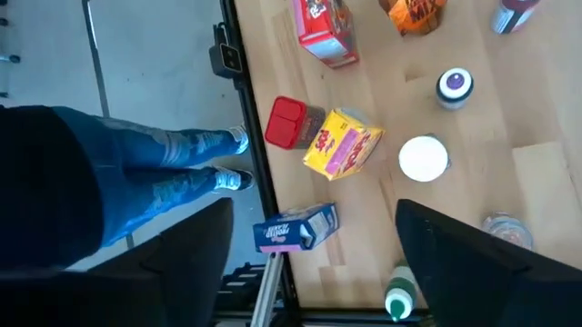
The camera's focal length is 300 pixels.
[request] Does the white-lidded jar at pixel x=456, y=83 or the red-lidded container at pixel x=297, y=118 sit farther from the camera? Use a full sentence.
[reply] Comparing the red-lidded container at pixel x=297, y=118 and the white-lidded jar at pixel x=456, y=83, the more distant object is the red-lidded container.
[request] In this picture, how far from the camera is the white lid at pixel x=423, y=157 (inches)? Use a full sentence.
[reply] The depth of the white lid at pixel x=423, y=157 is 11.5 in.
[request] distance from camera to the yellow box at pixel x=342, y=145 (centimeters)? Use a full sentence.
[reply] From where the picture was taken, the yellow box at pixel x=342, y=145 is about 31.1 cm away.
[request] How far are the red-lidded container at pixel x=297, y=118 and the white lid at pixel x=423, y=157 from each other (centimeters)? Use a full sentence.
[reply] The distance separating the red-lidded container at pixel x=297, y=118 and the white lid at pixel x=423, y=157 is roughly 16.0 cm.
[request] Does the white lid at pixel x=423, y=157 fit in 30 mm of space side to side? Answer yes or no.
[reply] No.
